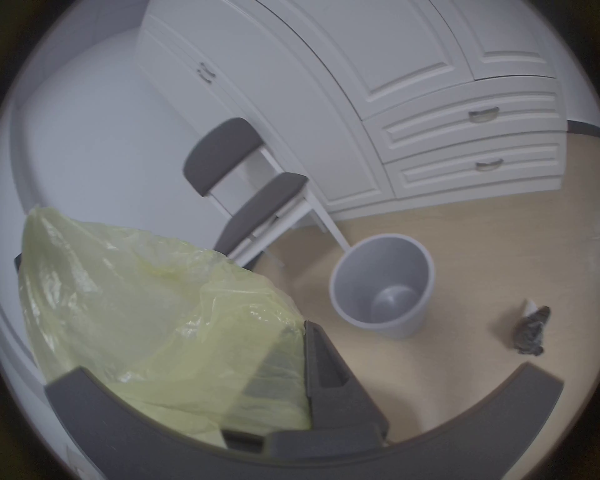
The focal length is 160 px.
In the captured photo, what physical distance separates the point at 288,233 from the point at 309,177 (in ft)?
1.835

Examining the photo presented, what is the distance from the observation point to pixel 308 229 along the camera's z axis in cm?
111.3

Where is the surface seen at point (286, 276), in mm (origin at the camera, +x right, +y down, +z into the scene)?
(-75, 206, 911)

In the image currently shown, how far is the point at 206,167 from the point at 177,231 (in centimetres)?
50.4

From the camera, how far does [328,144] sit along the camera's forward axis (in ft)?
1.927

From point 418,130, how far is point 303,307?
2.647 feet

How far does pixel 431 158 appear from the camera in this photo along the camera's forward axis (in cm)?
43.5

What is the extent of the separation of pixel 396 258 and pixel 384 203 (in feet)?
1.336

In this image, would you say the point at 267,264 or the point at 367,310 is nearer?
the point at 367,310

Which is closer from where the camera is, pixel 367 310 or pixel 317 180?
pixel 367 310

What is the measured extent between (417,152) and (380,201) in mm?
283

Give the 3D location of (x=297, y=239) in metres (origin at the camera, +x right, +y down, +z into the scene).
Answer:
(-0.020, -0.009, 1.119)

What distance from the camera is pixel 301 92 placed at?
1.478ft

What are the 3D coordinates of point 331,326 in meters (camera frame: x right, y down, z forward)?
(0.116, 0.314, 0.548)

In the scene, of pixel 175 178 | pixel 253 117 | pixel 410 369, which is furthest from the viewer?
pixel 175 178

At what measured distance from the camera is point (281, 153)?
72.0cm

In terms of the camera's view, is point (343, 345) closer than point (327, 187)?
Yes

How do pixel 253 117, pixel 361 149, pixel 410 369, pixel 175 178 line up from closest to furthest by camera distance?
pixel 410 369 < pixel 361 149 < pixel 253 117 < pixel 175 178

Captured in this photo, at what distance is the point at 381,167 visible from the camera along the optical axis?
56.5 centimetres

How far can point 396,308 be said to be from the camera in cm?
44.7

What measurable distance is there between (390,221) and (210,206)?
1112 mm

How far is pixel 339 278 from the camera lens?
39.7 cm

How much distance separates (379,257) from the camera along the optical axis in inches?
16.27
